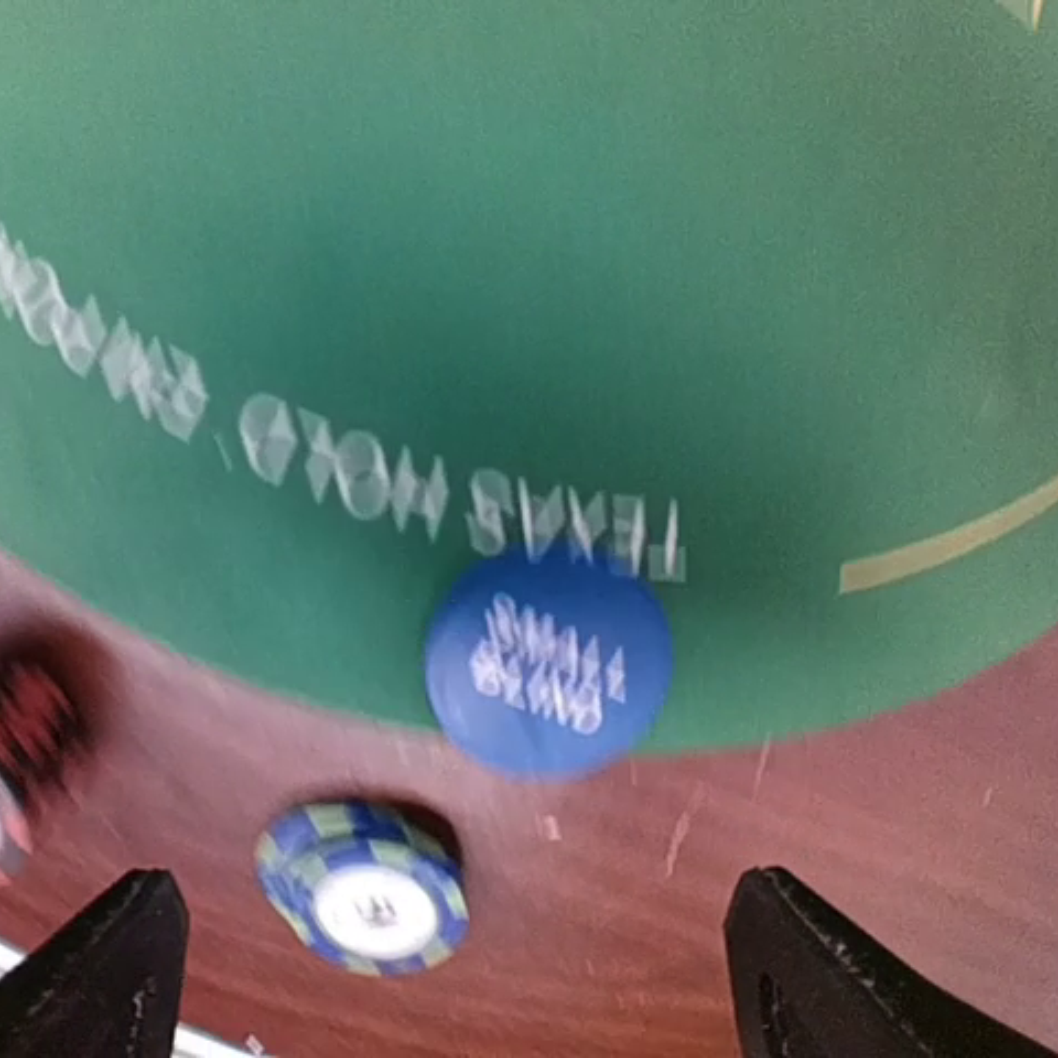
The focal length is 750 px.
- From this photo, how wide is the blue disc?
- 4.7 cm
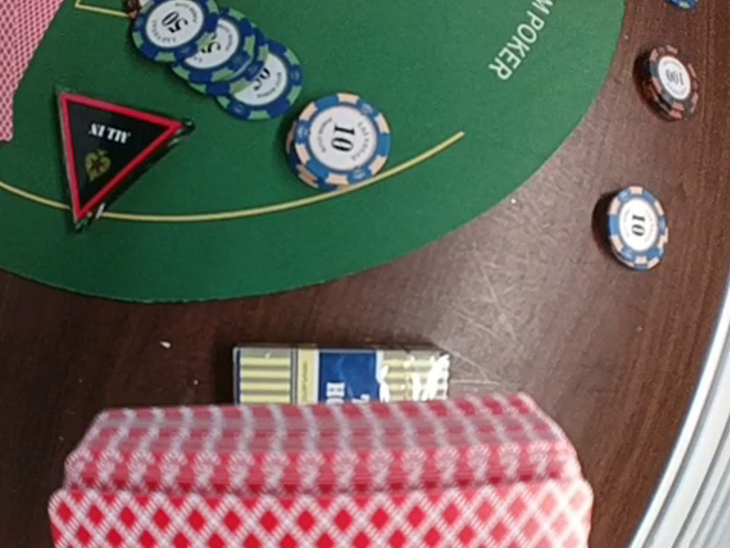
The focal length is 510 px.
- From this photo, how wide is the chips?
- 4.3 cm
